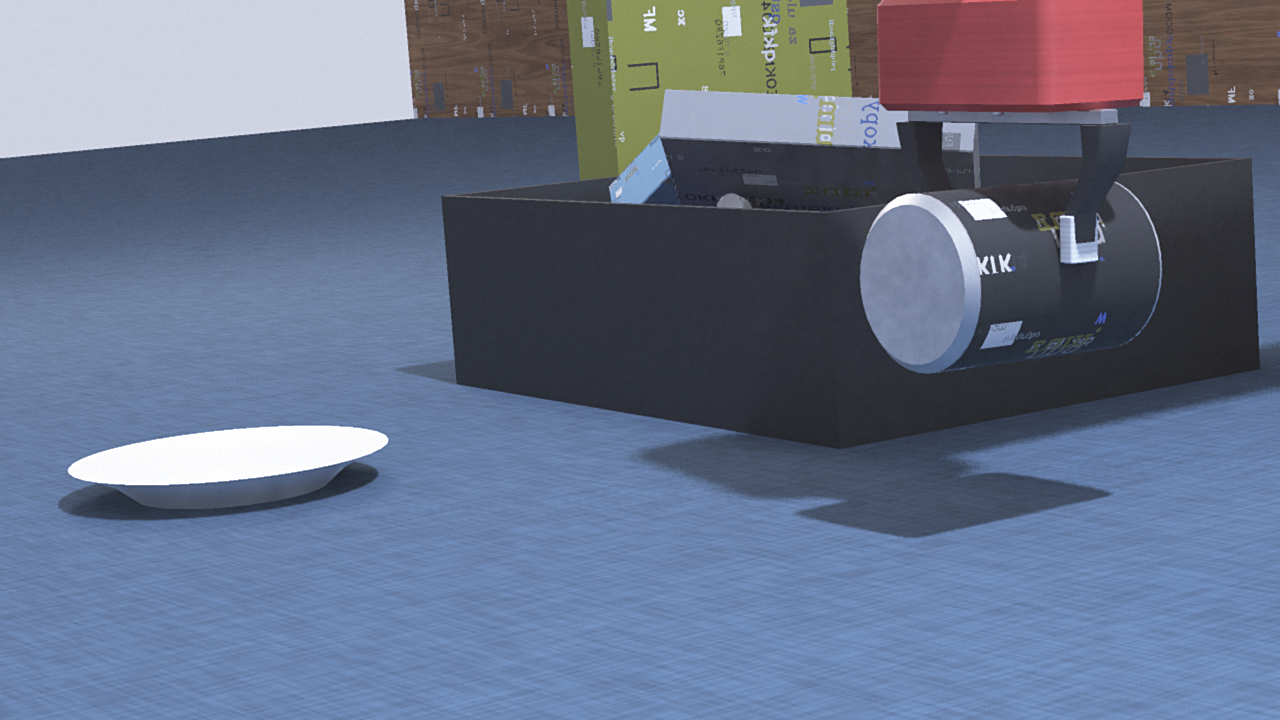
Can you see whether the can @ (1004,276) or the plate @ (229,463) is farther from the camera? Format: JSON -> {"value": "plate"}
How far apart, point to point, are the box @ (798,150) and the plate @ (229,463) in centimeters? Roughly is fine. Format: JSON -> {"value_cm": 37}
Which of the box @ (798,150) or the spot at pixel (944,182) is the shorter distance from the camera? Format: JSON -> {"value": "spot at pixel (944,182)"}
